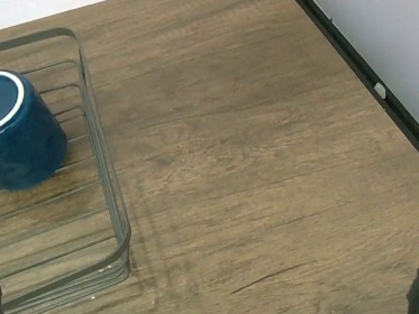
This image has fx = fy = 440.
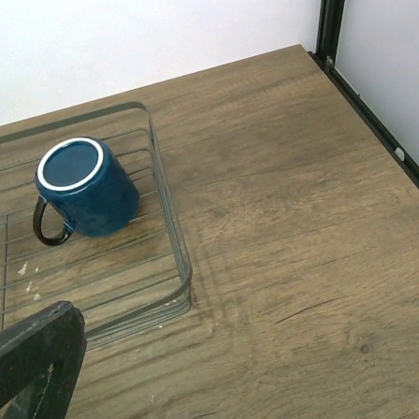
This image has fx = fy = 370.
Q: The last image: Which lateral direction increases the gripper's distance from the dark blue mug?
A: right
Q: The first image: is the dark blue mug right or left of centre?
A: left
